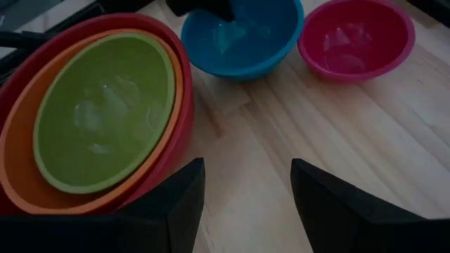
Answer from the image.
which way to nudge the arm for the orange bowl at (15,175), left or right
left
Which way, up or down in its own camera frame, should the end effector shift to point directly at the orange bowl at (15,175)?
down
